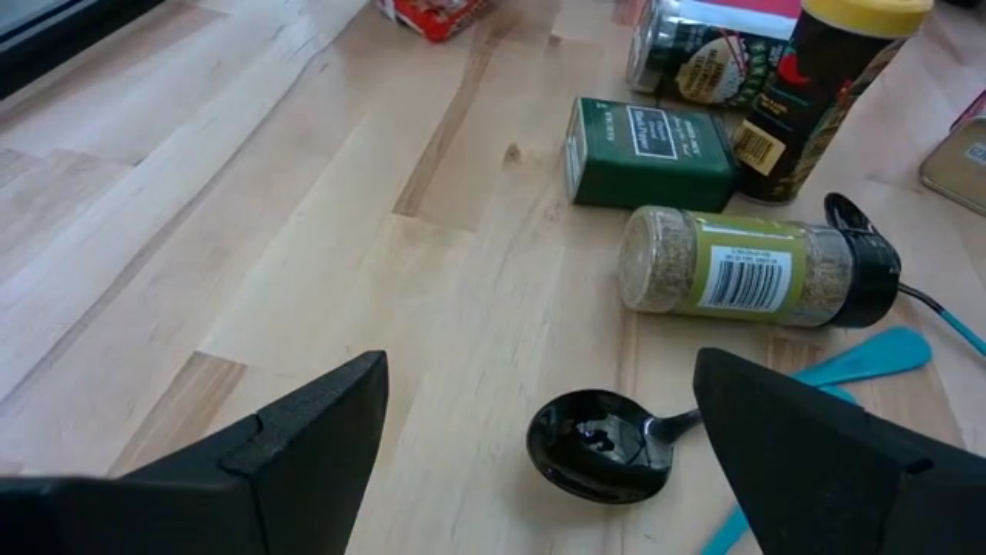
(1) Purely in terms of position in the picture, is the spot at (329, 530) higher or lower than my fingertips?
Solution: Lower.
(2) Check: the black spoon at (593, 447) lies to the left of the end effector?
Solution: No
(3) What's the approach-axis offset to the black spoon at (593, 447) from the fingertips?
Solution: 3.3 cm forward.
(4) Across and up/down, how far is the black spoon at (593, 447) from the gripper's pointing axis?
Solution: 2.0 cm right and 4.7 cm down.
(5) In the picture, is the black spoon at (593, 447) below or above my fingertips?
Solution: Below.
